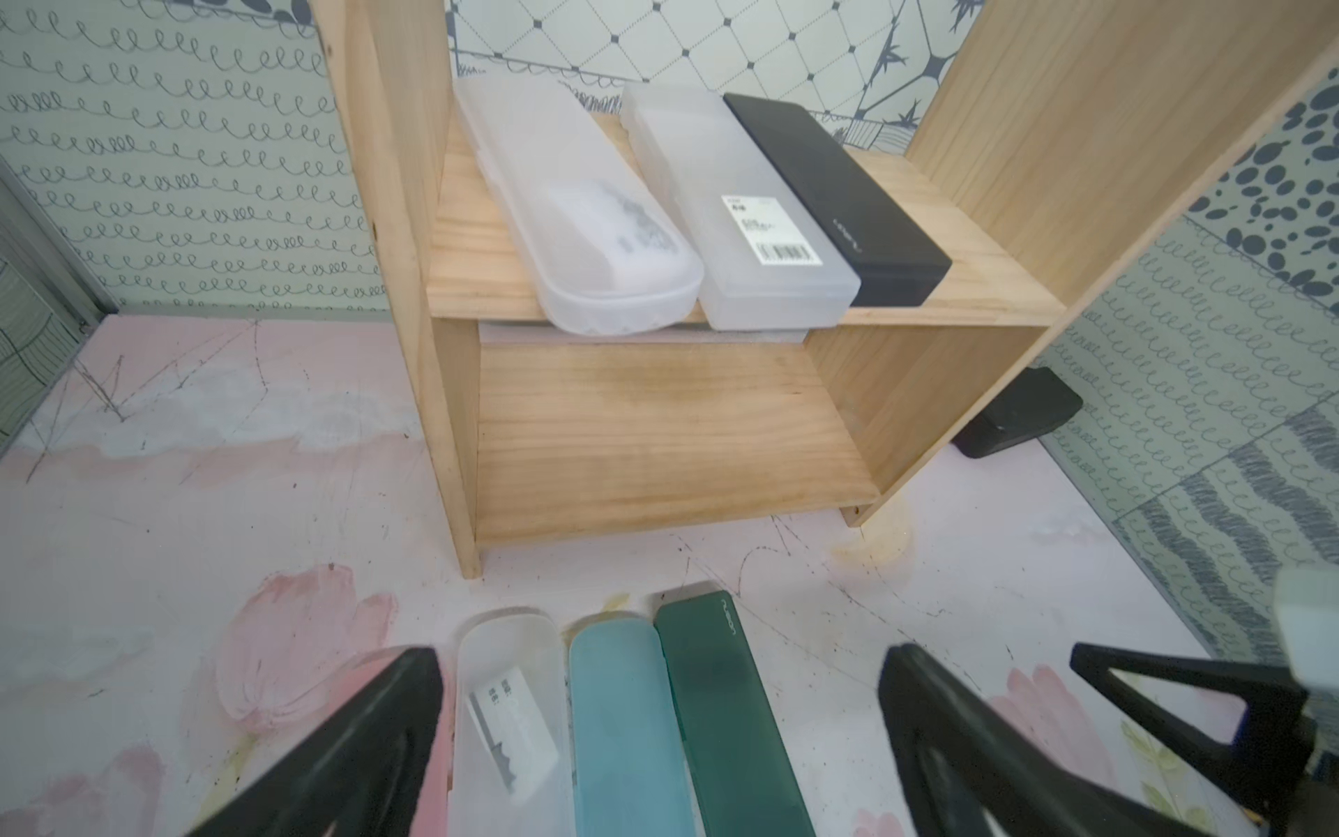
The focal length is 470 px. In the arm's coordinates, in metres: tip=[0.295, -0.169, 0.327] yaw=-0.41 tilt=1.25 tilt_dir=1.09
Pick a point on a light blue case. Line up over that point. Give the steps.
Light blue case: pixel (634, 792)
Going straight down, the gripper lands at: (576, 827)
Gap right in the picture ~ 0.038 m
Gap up in the picture ~ 0.016 m
Picture right, in the arm's axes = (cos(yaw), sin(yaw)) = (cos(-0.41), sin(-0.41)) = (0.917, -0.399)
Picture up, in the arm's axes = (-sin(yaw), cos(yaw)) = (0.399, 0.917)
Move = gap right * picture right + gap up * picture up = 0.038 * (0.917, -0.399) + 0.016 * (0.399, 0.917) = (0.041, 0.000) m
Goal = tip + move = (0.295, -0.169) + (0.041, 0.000) = (0.336, -0.169) m
Length of the move = sqrt(0.041**2 + 0.000**2) = 0.041 m
Lined up already (within 0.02 m)? 0.041 >= 0.02, so no
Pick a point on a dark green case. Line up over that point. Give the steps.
Dark green case: pixel (750, 800)
Going straight down, the gripper lands at: (576, 827)
Gap right in the picture ~ 0.117 m
Gap up in the picture ~ 0.013 m
Picture right, in the arm's axes = (cos(yaw), sin(yaw)) = (cos(-0.41), sin(-0.41)) = (0.917, -0.399)
Picture up, in the arm's axes = (-sin(yaw), cos(yaw)) = (0.399, 0.917)
Move = gap right * picture right + gap up * picture up = 0.117 * (0.917, -0.399) + 0.013 * (0.399, 0.917) = (0.112, -0.035) m
Goal = tip + move = (0.295, -0.169) + (0.112, -0.035) = (0.407, -0.204) m
Length of the move = sqrt(0.112**2 + (-0.035)**2) = 0.117 m
Lined up already (within 0.02 m)? 0.117 >= 0.02, so no
